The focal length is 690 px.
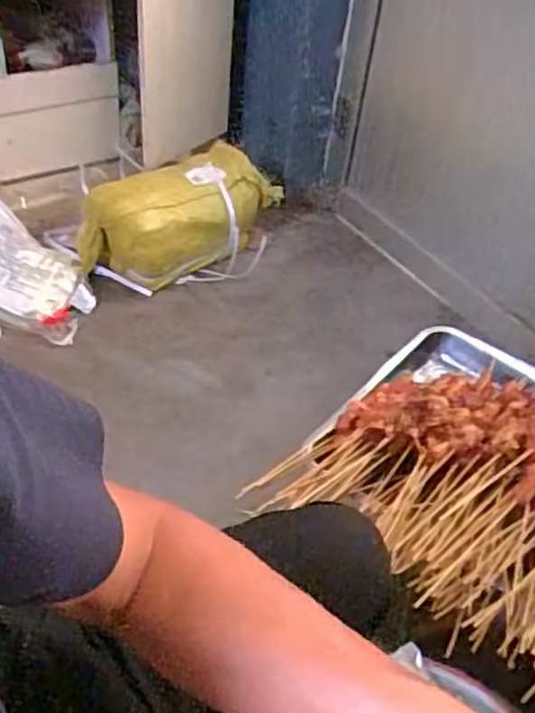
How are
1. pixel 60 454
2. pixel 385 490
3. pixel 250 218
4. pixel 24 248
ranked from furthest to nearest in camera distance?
pixel 250 218, pixel 24 248, pixel 385 490, pixel 60 454

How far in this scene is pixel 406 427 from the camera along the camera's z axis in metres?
0.747

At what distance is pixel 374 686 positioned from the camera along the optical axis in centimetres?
32.6

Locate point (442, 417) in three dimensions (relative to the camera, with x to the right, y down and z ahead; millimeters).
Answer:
(187, 66, 739)

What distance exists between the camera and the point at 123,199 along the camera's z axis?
133.3 centimetres

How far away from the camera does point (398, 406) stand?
77.9cm

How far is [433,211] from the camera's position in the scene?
5.089ft

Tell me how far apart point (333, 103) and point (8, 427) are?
1.533m

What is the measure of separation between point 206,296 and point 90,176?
1.182 ft

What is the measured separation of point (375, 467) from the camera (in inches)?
28.66

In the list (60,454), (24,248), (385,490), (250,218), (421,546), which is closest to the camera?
(60,454)

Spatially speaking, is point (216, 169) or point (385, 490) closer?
point (385, 490)

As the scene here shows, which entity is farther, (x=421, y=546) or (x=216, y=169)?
(x=216, y=169)

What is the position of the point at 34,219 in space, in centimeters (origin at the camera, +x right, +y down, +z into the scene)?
(-47.5, -27.7, 139.8)

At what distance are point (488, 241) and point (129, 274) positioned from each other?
2.382 ft

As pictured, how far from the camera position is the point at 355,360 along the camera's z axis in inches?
52.46

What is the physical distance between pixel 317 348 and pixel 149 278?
36.1 cm

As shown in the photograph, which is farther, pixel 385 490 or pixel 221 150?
pixel 221 150

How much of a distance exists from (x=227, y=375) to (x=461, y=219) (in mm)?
631

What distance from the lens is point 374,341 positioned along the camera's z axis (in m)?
1.375

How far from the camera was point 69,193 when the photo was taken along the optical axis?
4.602ft

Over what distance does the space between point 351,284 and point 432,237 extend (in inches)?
8.13

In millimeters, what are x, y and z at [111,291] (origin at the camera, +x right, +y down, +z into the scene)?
(-309, -129, 1365)
